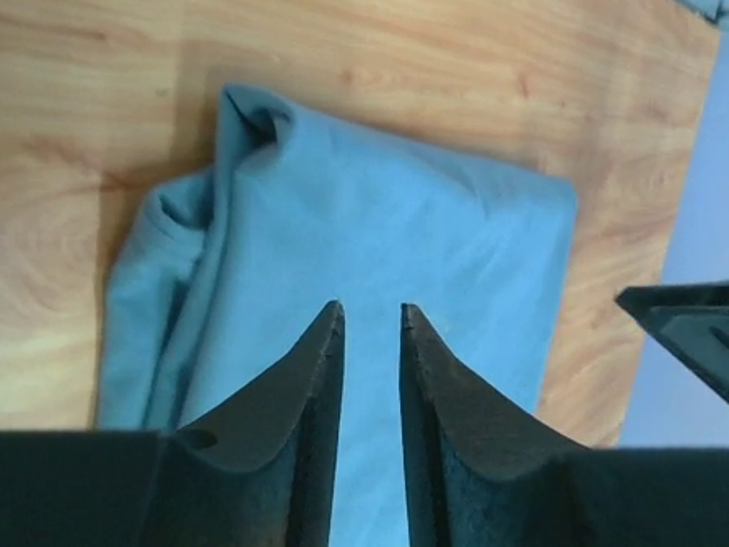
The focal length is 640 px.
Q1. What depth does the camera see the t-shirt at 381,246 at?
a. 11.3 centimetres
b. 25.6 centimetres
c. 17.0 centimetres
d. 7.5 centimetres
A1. b

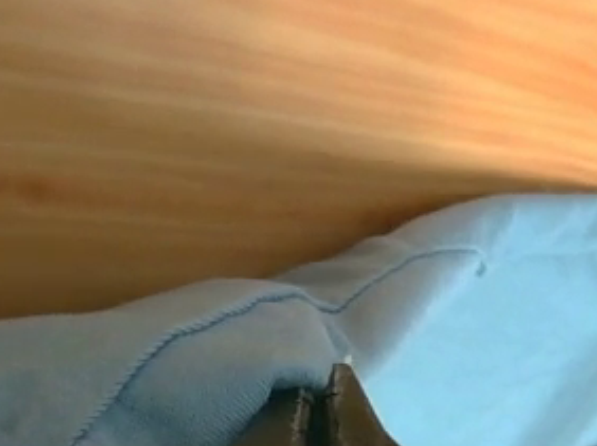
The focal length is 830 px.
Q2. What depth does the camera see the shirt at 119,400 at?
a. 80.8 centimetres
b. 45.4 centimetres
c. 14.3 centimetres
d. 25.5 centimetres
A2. c

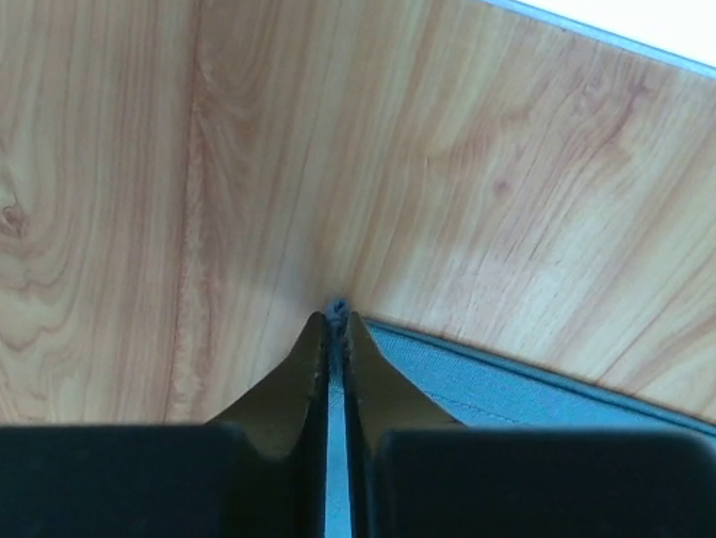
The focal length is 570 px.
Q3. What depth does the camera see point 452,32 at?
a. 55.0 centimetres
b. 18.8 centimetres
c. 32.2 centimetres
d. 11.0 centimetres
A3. d

